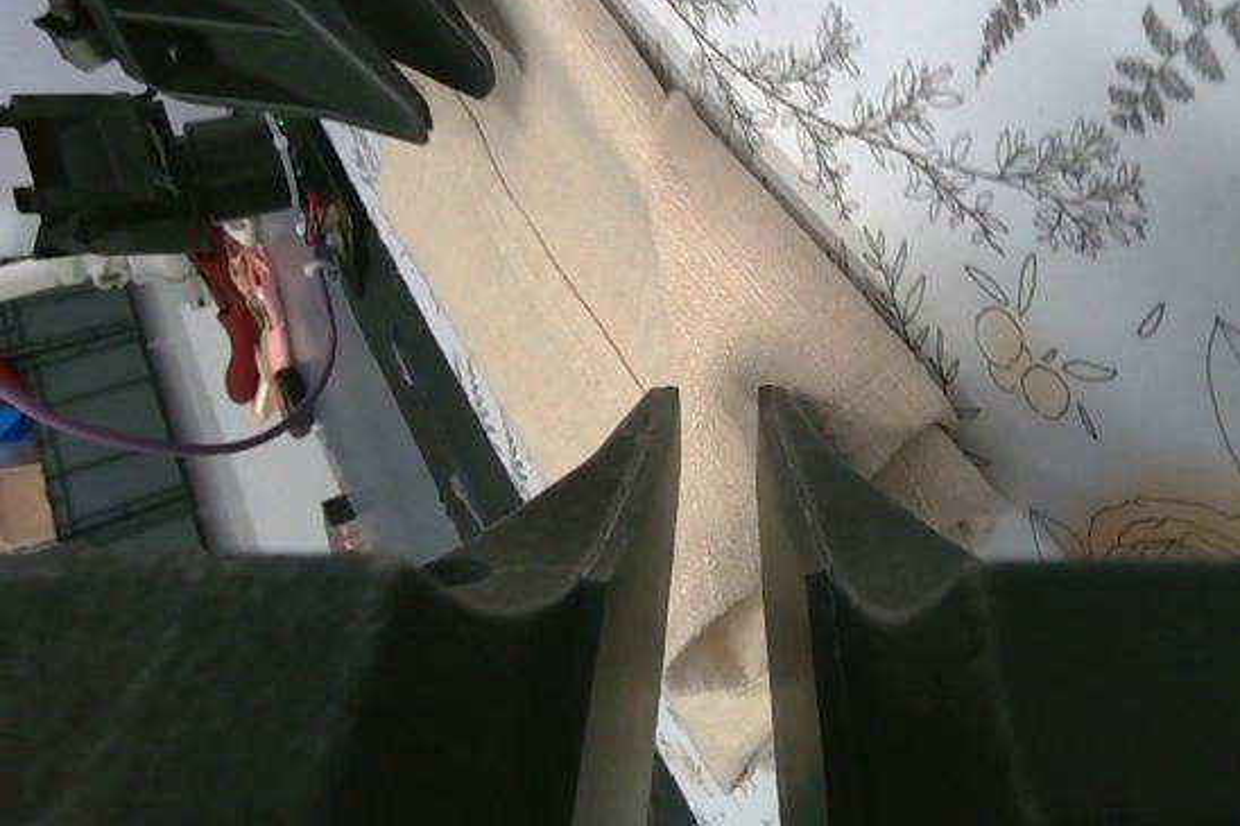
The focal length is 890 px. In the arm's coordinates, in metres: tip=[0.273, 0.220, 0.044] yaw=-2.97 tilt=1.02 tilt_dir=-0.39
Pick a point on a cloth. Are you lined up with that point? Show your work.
Cloth: at (605, 259)
Spot straight below the gripper: (850, 358)
Offset right in the picture ≈ -0.079 m
Offset up in the picture ≈ -0.003 m
Picture right, in the arm's axes = (cos(yaw), sin(yaw)) = (cos(-2.97), sin(-2.97)) = (-0.985, -0.171)
Picture up, in the arm's axes = (-sin(yaw), cos(yaw)) = (0.171, -0.985)
Move = offset right × picture right + offset up × picture up = -0.079 × (-0.985, -0.171) + (-0.003) × (0.171, -0.985) = (0.077, 0.016) m
New position = tip + move = (0.273, 0.220) + (0.077, 0.016) = (0.350, 0.236) m
Distance to move = √(0.077² + 0.016²) = 0.079 m
Lined up (within 0.02 m)? 0.079 ≥ 0.02, so no
